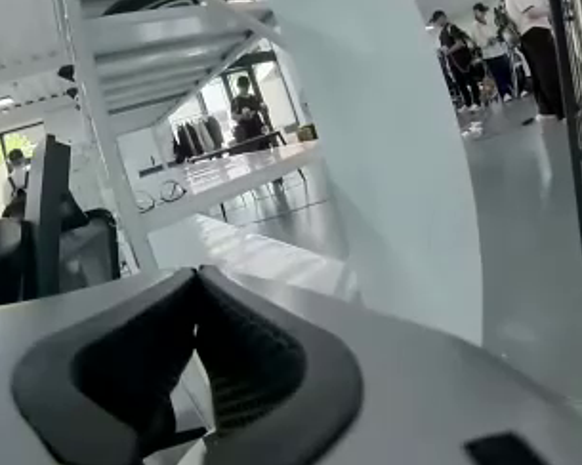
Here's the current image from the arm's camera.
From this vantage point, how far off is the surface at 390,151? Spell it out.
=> Fifty-five centimetres.
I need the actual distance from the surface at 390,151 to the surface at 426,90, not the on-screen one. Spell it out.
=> Sixteen centimetres.
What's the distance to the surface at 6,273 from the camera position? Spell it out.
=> Sixteen centimetres.
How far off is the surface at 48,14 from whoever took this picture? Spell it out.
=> One hundred forty-seven centimetres.
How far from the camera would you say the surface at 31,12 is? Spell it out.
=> One hundred thirty-one centimetres.
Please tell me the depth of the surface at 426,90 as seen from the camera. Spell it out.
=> Fifty-five centimetres.
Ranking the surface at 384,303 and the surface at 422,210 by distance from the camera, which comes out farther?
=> The surface at 384,303.
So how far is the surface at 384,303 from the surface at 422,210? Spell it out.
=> Twenty-six centimetres.
